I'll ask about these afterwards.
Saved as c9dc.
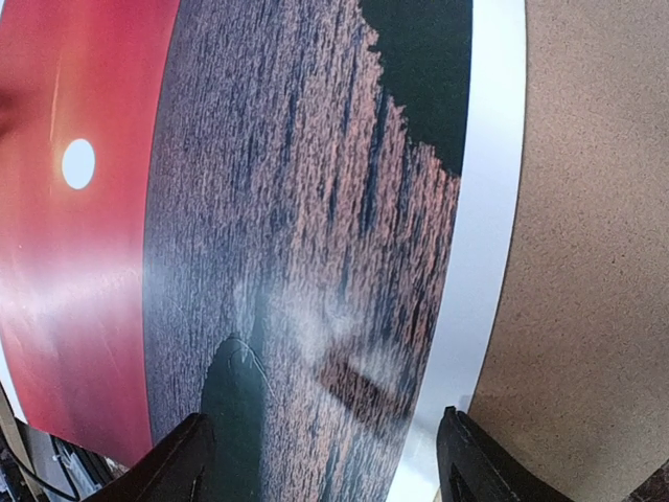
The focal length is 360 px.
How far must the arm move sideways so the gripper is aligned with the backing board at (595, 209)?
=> Right by 70 millimeters
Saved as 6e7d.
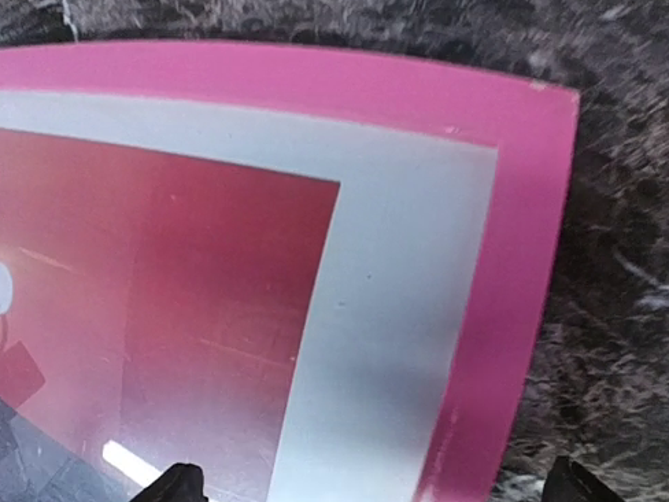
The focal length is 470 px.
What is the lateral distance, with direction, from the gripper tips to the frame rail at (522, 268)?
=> Right by 39 millimeters
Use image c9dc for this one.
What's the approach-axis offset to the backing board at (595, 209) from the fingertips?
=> 10 millimeters
